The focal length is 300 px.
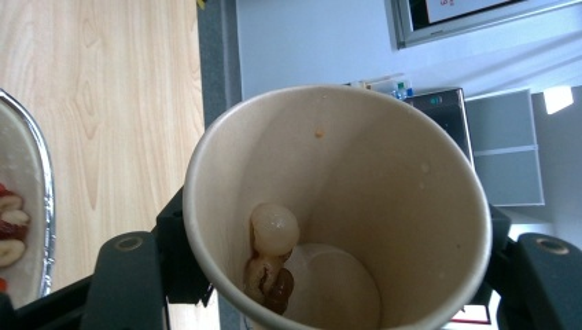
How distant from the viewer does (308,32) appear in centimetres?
152.4

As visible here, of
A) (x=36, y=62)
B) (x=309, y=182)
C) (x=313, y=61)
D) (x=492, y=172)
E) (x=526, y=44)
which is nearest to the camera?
(x=309, y=182)

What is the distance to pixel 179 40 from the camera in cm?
45.3

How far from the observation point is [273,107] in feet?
0.311

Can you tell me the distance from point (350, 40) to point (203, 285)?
153.5 cm

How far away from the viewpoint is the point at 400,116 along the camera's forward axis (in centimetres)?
9.2

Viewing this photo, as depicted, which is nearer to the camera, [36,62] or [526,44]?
[36,62]

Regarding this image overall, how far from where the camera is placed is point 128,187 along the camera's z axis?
0.341 metres

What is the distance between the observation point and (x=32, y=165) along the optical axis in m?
0.150

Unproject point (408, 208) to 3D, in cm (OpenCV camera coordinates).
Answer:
(3.8, 1.4, 9.5)

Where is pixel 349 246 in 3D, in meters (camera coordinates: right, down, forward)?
(0.028, 0.038, 0.139)

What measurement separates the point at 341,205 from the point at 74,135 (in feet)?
0.947

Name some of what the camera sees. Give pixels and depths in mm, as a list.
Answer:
- cup (385,171): 103 mm

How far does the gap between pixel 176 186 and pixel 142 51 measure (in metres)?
0.181

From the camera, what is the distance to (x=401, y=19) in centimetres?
134.0

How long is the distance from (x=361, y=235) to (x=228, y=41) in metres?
1.770

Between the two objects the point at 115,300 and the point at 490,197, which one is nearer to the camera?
the point at 115,300

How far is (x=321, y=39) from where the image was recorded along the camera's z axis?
4.907 feet
